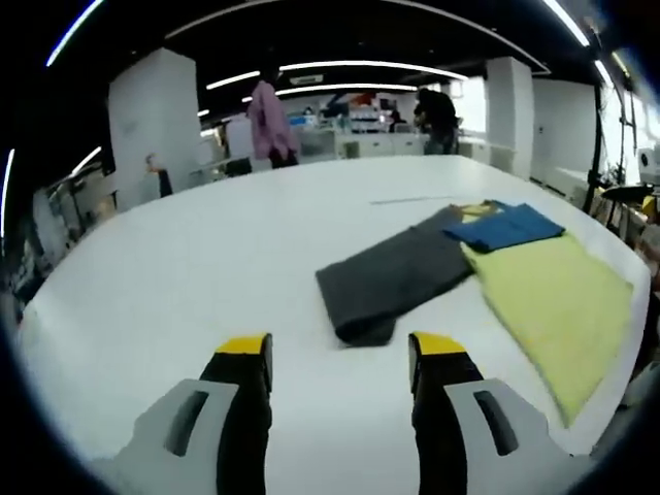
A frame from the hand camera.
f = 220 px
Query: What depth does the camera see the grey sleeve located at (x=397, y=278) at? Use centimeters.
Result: Around 24.9 cm
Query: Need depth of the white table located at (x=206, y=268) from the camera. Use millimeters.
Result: Around 300 mm
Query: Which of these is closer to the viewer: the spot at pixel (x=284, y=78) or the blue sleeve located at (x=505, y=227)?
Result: The blue sleeve located at (x=505, y=227)
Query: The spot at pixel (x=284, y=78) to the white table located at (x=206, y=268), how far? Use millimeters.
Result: Around 6271 mm
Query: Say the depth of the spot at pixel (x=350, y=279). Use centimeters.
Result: Around 25.3 cm
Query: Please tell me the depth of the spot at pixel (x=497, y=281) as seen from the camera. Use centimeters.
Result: Around 21.9 cm
